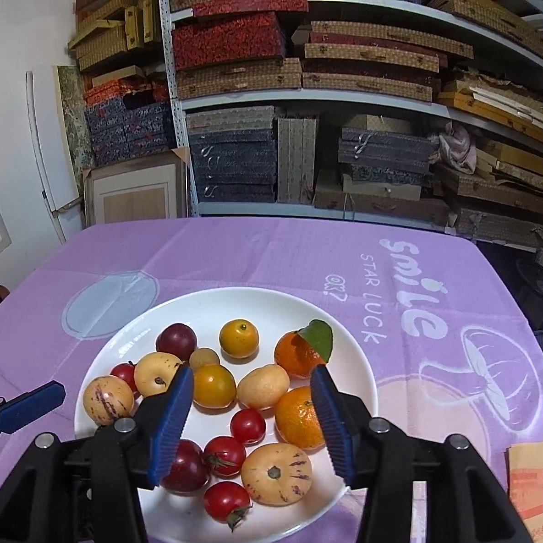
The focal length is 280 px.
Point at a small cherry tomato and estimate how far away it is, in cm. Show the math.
Position in the image: (248, 425)
Opposite edges: (229, 427), (266, 427)
Span in the image = 266 - 229 = 37 px
Actual span ≈ 2.7 cm
Depth = focal length * actual span / span in the image = 280 * 2.7 / 37 = 20.4 cm
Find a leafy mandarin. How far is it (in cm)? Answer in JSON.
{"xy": [298, 355], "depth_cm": 21.8}
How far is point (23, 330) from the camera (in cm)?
34.5
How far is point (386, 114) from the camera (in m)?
0.928
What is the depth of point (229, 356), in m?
0.276
